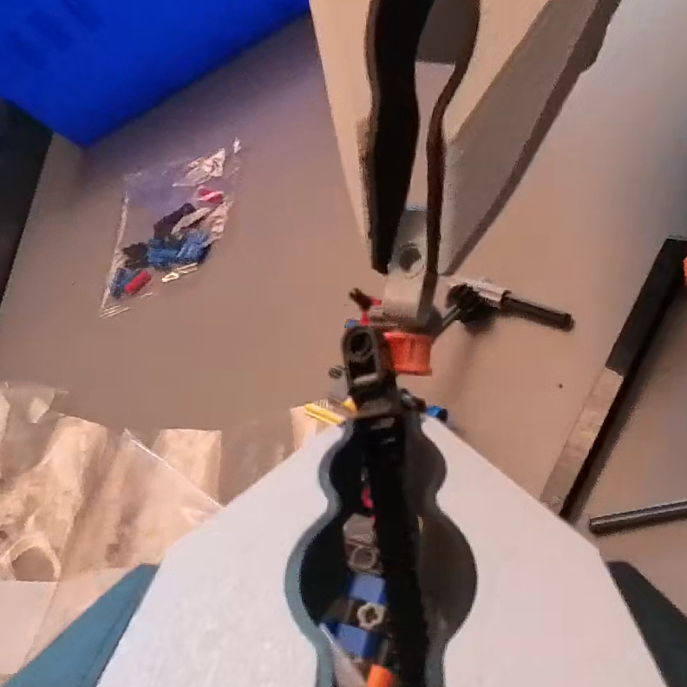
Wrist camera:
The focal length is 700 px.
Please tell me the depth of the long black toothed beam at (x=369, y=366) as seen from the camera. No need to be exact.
138mm
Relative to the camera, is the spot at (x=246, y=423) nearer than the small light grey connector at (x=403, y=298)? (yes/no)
no
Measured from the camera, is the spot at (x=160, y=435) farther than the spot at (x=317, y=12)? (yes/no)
yes
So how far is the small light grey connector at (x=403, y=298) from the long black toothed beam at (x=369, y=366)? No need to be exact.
15mm
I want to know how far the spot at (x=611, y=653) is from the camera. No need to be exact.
73mm
